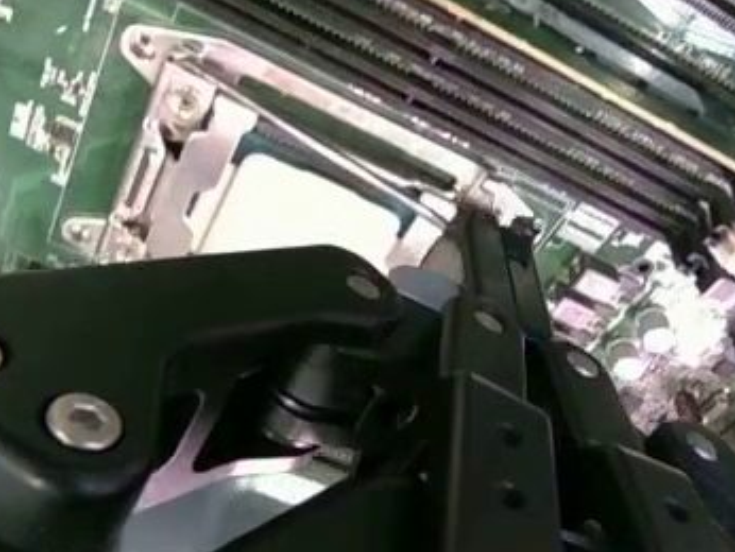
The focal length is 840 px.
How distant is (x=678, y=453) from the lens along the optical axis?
113 mm

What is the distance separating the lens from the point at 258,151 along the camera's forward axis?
7.30 inches

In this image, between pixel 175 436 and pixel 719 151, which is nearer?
pixel 175 436

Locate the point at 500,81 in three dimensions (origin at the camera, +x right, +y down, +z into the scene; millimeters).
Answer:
(28, -40, 174)

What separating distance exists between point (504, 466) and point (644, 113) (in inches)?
3.25

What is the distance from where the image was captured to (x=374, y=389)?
0.11m

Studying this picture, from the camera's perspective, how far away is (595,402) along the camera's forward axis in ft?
0.38

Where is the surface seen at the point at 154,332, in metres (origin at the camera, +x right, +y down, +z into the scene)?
(-0.022, 0.006, 0.087)

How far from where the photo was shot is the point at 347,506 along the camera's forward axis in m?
0.08

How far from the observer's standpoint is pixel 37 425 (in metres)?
0.07

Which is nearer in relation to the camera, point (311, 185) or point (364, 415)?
point (364, 415)

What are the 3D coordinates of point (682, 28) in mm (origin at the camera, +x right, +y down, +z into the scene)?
(63, -49, 166)

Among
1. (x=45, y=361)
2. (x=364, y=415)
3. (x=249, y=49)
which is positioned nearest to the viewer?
(x=45, y=361)

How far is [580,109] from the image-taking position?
17.9cm

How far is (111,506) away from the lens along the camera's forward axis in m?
0.07

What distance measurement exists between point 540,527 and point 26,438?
4.6 centimetres

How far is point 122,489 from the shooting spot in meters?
0.07

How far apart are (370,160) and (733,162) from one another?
7.7cm

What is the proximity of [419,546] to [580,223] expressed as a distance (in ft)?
0.45

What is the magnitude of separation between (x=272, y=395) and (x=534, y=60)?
0.10 m

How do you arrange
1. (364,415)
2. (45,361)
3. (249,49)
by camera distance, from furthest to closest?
(249,49) → (364,415) → (45,361)

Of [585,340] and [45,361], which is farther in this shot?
[585,340]

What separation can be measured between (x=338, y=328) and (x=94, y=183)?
12.1cm
